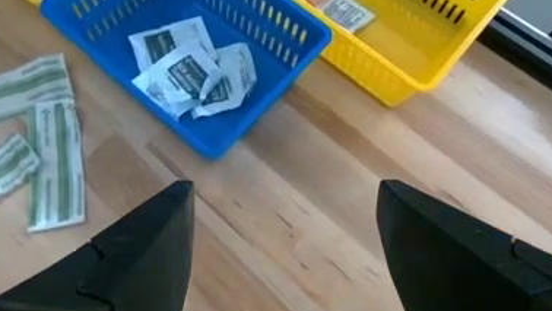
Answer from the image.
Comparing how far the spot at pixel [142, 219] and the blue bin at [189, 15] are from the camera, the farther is the blue bin at [189, 15].
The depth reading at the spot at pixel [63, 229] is 291 mm.
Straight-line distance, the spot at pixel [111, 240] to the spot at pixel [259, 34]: 281 mm.
